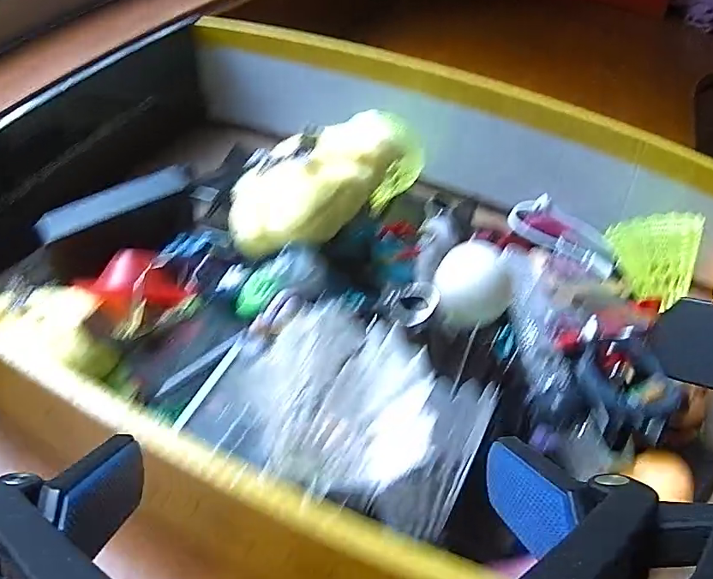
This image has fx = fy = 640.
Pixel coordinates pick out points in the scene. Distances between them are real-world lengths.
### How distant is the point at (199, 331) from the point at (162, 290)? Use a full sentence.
The vector from the point at (162, 290) to the point at (199, 331) has a length of 3.9 centimetres.

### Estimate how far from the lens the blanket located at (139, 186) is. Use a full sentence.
No blanket in view, so I can't say.

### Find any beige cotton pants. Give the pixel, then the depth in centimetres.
The camera can't see the beige cotton pants from here.

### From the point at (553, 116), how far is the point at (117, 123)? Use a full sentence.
The distance of the point at (553, 116) from the point at (117, 123) is about 32.2 centimetres.

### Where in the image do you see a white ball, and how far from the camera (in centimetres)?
(473, 279), 33.3 centimetres

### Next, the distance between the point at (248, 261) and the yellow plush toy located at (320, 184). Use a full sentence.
The yellow plush toy located at (320, 184) lies at a distance from the point at (248, 261) of about 5.7 centimetres.

